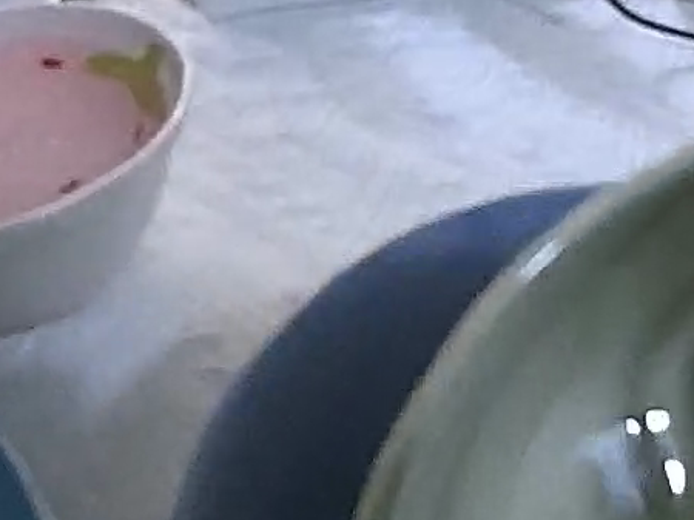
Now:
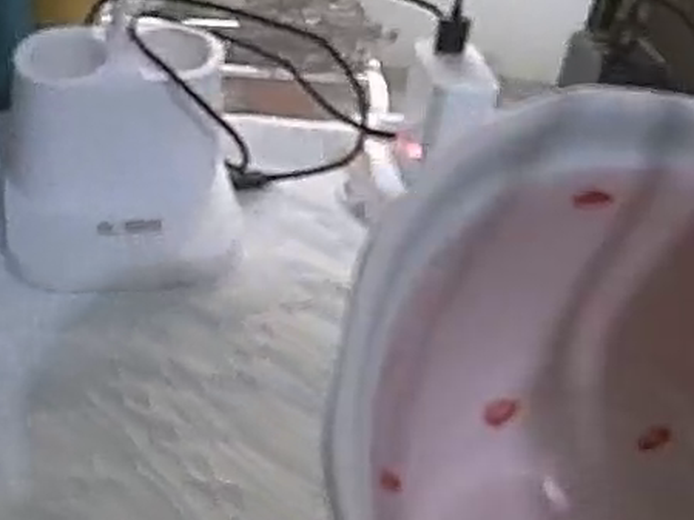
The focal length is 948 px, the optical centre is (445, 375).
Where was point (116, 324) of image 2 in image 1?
out of view
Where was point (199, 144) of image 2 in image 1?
out of view
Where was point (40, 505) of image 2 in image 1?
out of view
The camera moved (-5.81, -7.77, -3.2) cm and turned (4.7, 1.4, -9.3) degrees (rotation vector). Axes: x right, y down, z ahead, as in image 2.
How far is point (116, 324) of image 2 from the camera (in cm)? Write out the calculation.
Same point in image 1: out of view, so can't triangulate
Depth by eye ≈ 35.0 cm
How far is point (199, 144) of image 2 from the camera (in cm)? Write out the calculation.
Same point in image 1: out of view, so can't triangulate
Depth by eye ≈ 38.5 cm
